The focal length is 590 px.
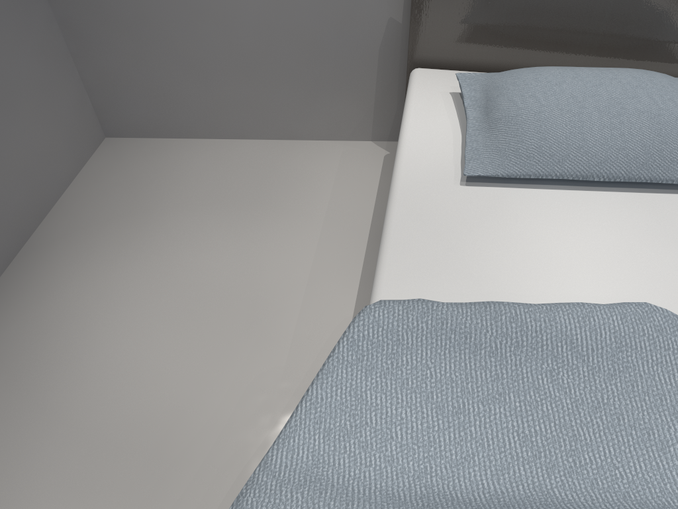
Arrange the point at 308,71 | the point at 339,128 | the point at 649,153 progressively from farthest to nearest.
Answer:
the point at 339,128 > the point at 308,71 > the point at 649,153

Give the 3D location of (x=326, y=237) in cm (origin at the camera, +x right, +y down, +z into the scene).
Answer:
(-4, -6, 204)

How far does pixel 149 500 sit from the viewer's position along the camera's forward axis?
4.87 feet

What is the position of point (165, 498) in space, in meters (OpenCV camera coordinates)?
(-0.44, 0.62, 1.48)

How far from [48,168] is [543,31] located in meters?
1.75

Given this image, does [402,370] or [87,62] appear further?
[87,62]

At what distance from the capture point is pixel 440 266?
140 cm

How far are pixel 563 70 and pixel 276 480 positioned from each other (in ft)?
4.26

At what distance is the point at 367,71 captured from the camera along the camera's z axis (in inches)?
83.5

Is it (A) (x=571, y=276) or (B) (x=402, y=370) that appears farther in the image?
(A) (x=571, y=276)

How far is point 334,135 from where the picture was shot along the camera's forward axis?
2.35 metres

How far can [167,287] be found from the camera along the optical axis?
1.92m

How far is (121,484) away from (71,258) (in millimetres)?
841

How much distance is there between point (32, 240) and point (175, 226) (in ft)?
1.66

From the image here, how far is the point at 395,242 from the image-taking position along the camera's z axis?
57.0 inches

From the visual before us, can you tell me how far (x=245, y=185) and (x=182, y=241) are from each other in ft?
1.11

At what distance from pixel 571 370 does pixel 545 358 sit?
0.05 metres

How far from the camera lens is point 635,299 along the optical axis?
132cm

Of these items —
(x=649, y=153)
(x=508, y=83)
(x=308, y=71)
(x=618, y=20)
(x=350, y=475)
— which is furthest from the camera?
(x=308, y=71)

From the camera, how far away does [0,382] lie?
172 cm

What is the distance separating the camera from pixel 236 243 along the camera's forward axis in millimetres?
2031

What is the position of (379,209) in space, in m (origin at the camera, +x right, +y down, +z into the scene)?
(0.14, -0.16, 2.11)

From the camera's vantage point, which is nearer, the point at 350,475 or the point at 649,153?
the point at 350,475
